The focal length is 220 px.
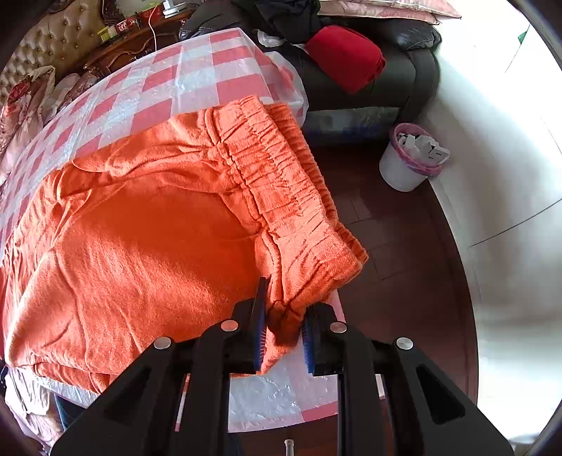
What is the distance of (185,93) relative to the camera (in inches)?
8.04

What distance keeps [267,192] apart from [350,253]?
0.060 meters

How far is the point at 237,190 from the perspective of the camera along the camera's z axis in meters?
0.136

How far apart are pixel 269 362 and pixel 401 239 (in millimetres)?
849

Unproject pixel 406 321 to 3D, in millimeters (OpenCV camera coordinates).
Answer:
(484, 347, 703)

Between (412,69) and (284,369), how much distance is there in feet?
2.854

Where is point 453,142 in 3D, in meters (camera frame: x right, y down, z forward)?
(0.684, -0.362, 0.611)

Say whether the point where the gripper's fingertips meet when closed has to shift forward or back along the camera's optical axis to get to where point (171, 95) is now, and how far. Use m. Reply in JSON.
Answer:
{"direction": "forward", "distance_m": 0.075}

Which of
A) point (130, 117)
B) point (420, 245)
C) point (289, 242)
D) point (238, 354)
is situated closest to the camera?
point (238, 354)

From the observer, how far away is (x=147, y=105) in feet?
0.664

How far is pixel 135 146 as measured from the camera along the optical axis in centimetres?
14.7

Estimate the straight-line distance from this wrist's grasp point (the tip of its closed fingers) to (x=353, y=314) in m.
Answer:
0.683

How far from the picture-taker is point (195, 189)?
0.142 m

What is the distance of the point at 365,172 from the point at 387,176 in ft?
0.342

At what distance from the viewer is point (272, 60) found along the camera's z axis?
39.6cm

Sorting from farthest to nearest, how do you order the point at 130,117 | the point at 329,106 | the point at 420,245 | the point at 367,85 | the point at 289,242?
the point at 420,245
the point at 329,106
the point at 367,85
the point at 130,117
the point at 289,242

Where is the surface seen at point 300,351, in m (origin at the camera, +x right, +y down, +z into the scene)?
(0.012, 0.077, 0.126)

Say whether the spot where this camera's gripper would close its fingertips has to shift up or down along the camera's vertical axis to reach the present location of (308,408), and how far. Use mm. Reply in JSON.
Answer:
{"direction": "down", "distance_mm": 85}

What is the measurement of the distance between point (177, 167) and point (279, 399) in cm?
18.0

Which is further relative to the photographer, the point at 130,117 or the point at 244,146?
the point at 130,117

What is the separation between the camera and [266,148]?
126 mm

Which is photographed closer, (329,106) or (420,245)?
(329,106)

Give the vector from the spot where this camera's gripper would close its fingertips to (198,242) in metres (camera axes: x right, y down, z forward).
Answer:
(-0.055, -0.030, 0.003)

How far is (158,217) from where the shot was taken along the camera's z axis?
135 mm

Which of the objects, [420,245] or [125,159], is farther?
[420,245]

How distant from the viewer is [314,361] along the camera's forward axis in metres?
0.066

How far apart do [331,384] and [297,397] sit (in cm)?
2.5
